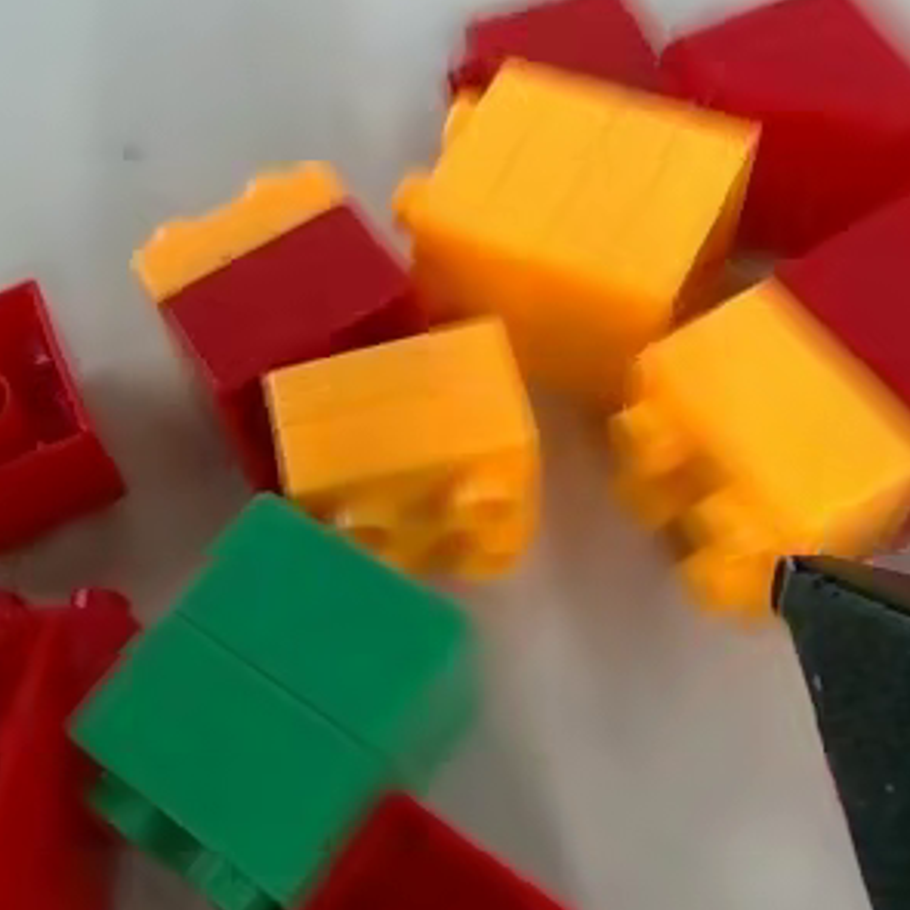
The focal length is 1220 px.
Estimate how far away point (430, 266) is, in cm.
16.1
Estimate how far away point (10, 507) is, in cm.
16.1
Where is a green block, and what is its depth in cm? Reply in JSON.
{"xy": [279, 695], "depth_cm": 12.8}
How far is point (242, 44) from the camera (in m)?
0.210
